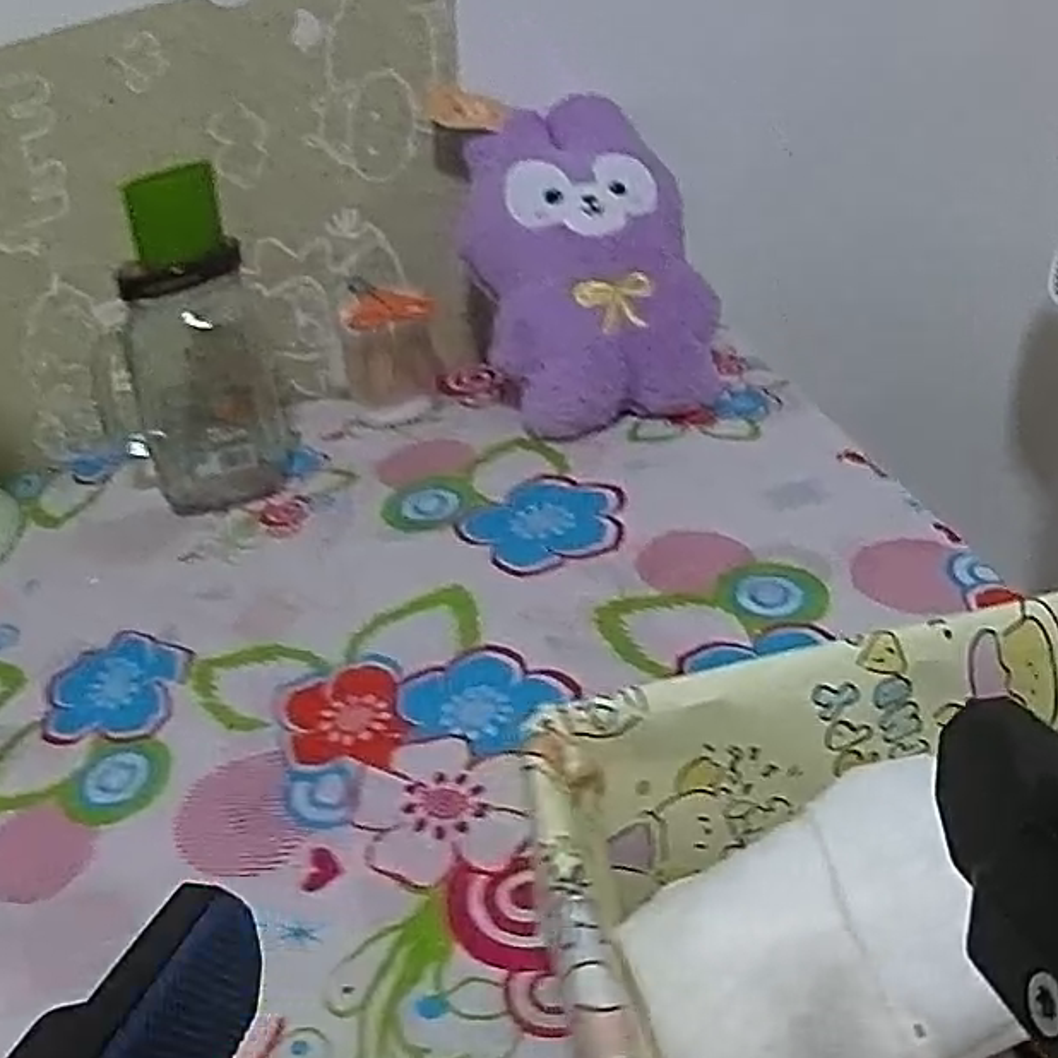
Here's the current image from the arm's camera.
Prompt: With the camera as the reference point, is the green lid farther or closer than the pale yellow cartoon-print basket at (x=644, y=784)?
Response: farther

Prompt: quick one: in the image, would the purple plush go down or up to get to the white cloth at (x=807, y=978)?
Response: down

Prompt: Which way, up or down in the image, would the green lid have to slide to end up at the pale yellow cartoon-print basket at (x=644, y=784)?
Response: down

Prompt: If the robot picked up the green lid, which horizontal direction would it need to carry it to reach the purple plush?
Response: right

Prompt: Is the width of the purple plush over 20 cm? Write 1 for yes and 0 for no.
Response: 0

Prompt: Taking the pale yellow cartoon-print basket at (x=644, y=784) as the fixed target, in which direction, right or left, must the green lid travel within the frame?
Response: right

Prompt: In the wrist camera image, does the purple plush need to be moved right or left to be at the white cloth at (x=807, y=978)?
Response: right

